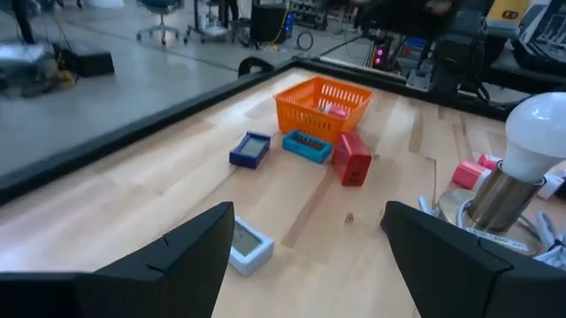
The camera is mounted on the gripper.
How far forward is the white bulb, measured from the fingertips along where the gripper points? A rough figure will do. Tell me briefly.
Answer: Around 13 centimeters to go.
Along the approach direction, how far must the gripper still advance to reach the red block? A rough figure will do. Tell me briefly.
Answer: 21 centimeters in the pointing direction.
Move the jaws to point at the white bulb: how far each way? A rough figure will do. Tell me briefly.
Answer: Roughly 19 centimeters to the right and 0 centimeters up.
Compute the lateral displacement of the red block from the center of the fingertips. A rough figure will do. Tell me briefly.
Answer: About 6 centimeters to the right.
